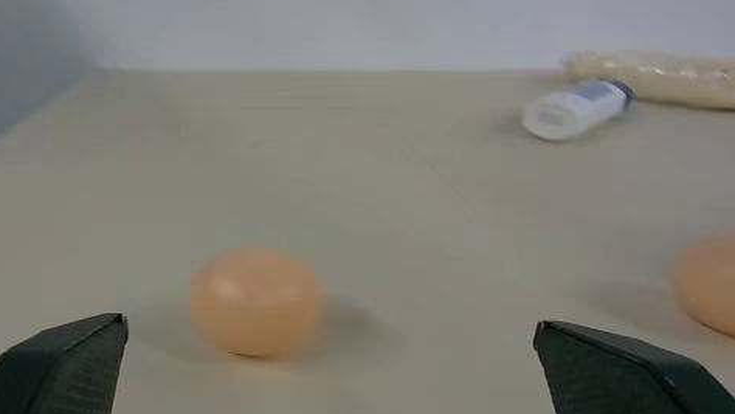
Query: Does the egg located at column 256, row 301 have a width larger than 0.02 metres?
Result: yep
